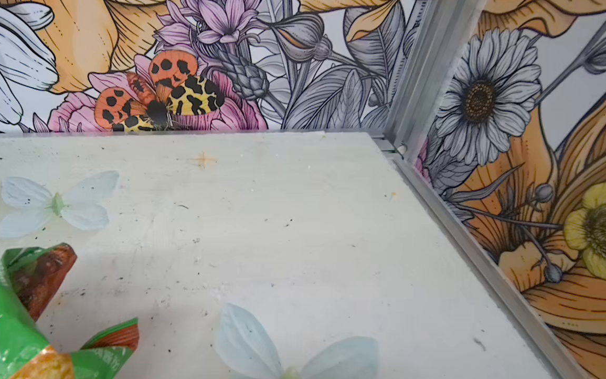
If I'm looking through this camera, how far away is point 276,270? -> About 26.5 centimetres from the camera.
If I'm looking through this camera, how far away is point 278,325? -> About 22.6 centimetres from the camera.
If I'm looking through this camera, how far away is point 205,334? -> About 20.9 centimetres from the camera.
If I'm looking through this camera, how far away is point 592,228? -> About 32.0 centimetres from the camera.
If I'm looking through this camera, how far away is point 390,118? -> About 51.2 centimetres from the camera.
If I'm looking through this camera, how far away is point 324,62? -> About 45.1 centimetres from the camera.
